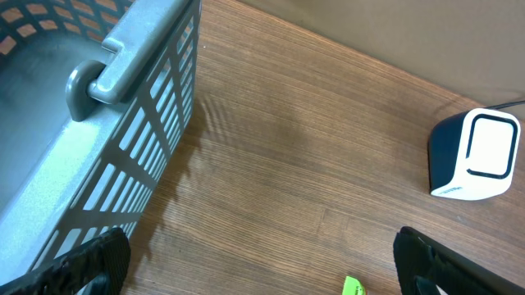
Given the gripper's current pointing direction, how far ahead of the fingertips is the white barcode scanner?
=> around 0.257 m
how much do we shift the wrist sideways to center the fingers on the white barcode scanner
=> right 0.286 m
